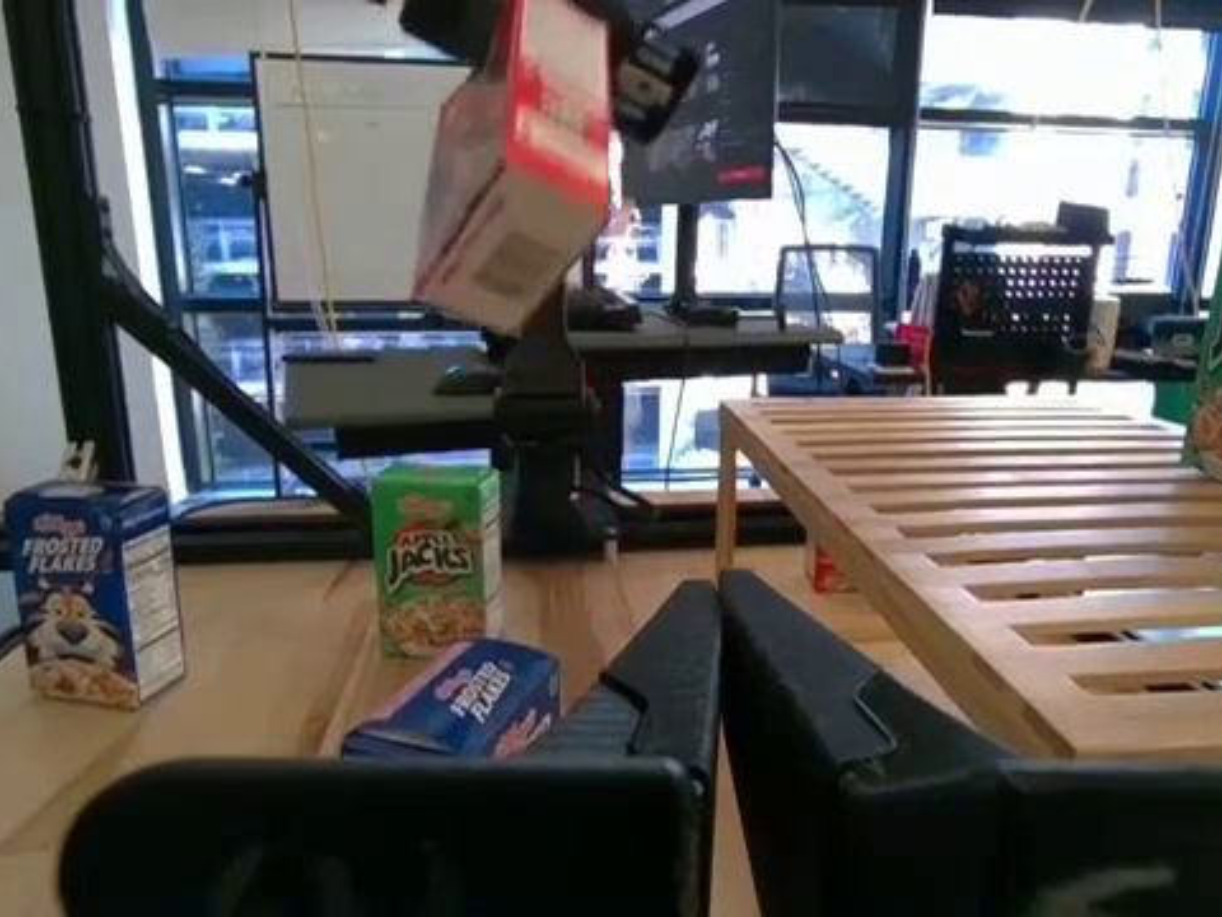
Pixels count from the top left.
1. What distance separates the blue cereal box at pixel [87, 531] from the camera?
around 45.7 cm
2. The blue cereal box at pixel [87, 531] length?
around 13.0 cm
